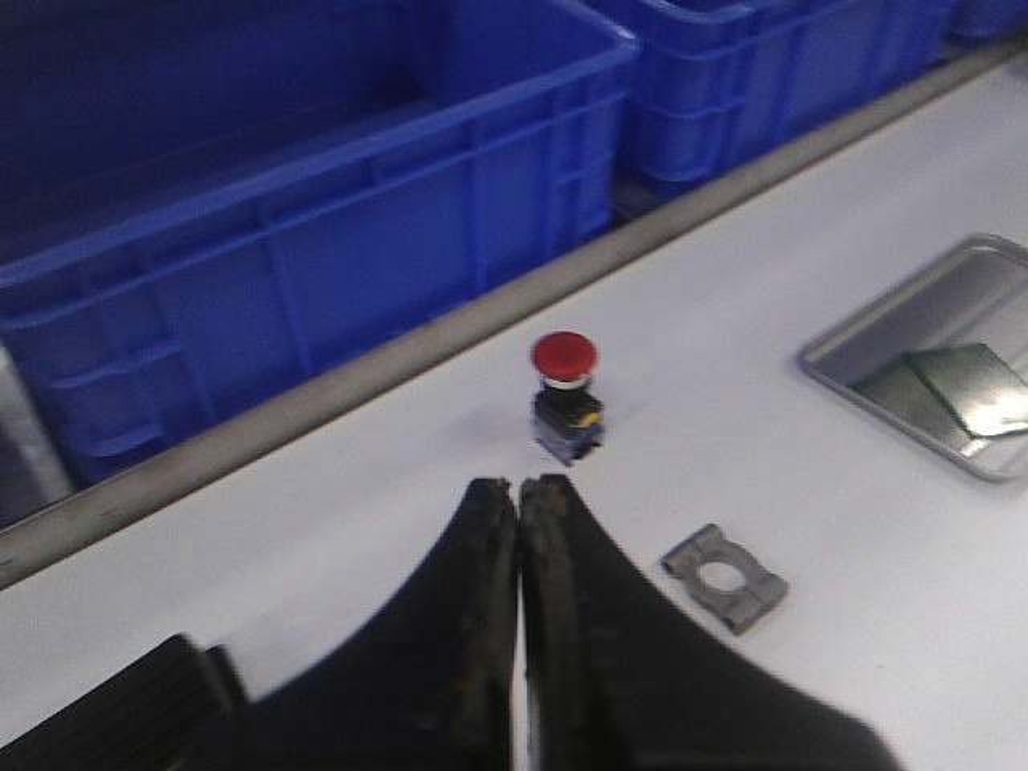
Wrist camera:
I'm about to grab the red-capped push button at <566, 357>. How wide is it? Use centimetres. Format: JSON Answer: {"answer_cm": 3.5}
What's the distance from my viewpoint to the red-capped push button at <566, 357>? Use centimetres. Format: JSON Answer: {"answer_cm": 44.4}
